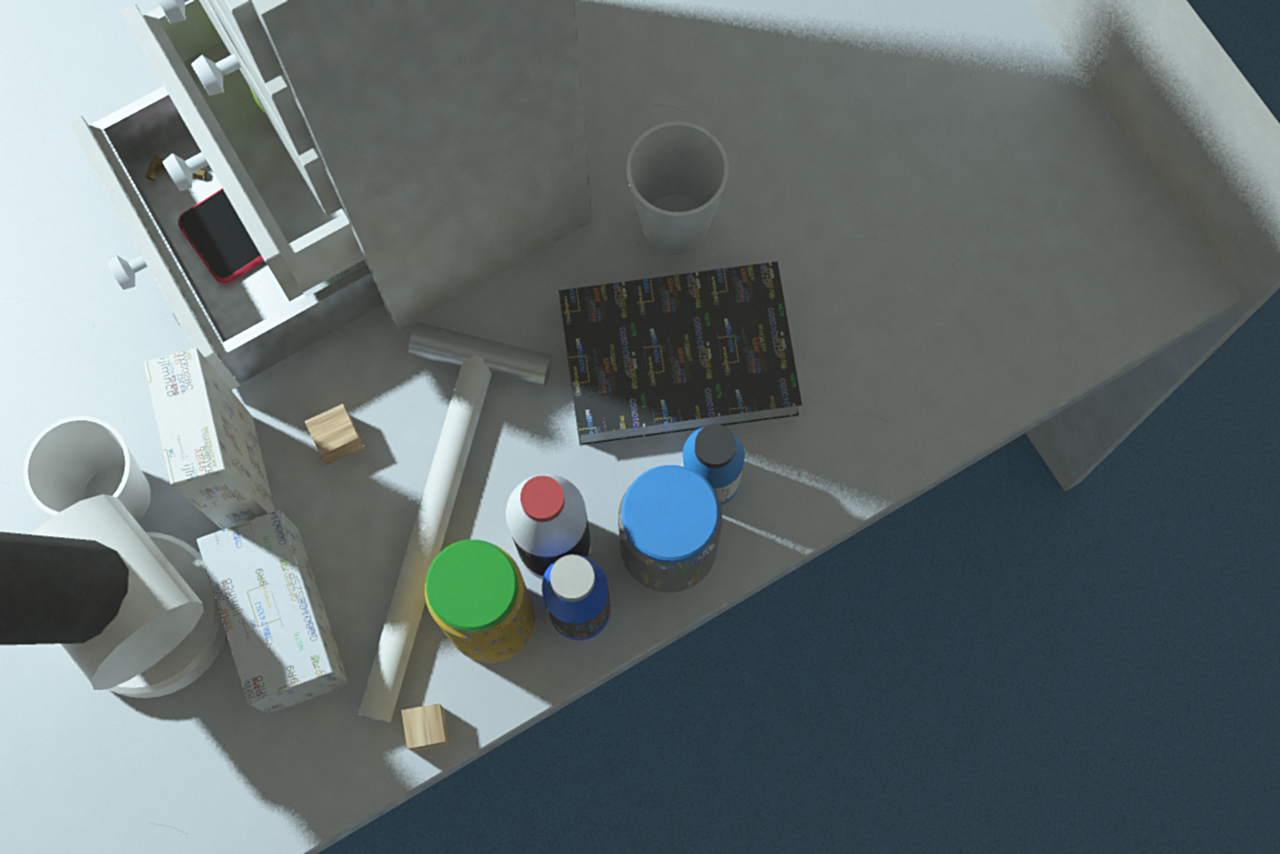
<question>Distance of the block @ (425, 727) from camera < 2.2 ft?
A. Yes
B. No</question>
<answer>B.</answer>
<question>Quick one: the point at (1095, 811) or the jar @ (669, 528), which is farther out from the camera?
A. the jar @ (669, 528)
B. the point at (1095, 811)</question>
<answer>B.</answer>
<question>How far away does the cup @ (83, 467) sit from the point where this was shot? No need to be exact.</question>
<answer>4 ft</answer>
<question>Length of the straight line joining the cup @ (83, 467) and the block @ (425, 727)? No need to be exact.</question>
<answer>1 ft</answer>
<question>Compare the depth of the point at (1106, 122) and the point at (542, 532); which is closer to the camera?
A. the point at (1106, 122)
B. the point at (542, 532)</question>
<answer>B.</answer>
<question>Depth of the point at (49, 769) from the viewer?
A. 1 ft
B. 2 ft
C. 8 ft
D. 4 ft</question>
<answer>D.</answer>
